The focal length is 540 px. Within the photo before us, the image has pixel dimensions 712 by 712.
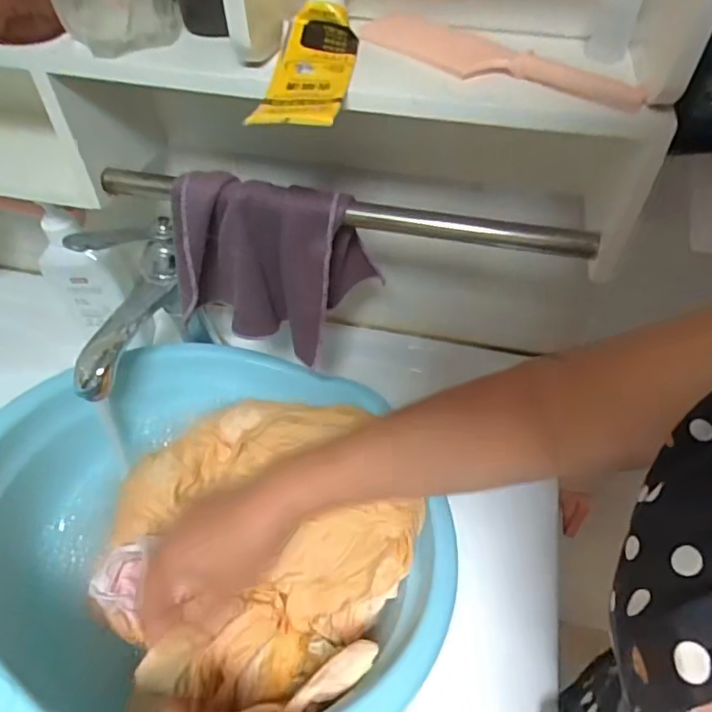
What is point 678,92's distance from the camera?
0.269 metres

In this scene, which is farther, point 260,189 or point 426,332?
point 426,332

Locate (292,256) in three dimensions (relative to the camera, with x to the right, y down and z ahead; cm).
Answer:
(-4.9, -7.8, 41.8)

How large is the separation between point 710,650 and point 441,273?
40.6 centimetres

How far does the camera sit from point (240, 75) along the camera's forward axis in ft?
1.061

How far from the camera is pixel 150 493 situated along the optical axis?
0.500m

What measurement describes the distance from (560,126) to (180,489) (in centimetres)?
42.7

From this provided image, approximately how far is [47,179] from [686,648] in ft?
1.629

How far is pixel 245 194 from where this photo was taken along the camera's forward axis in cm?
40.1

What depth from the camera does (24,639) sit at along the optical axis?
19.95 inches

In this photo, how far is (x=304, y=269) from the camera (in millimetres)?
425

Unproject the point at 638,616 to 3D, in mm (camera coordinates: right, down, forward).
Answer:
(110, 102, 208)

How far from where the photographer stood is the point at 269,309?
1.497 feet

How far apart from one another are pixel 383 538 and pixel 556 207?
31.8 cm

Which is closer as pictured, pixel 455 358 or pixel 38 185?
pixel 38 185

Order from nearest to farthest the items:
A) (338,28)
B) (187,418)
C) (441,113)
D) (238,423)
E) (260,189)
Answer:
(441,113) < (338,28) < (260,189) < (238,423) < (187,418)

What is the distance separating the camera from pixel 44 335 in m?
0.657

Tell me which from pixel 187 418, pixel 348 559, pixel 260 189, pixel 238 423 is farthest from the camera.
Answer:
pixel 187 418

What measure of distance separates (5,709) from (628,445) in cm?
37.7

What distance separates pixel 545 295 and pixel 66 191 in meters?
0.448

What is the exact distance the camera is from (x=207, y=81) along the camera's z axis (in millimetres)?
326

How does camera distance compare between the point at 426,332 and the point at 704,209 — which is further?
the point at 426,332

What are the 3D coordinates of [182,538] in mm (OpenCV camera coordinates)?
(-115, 122, 365)
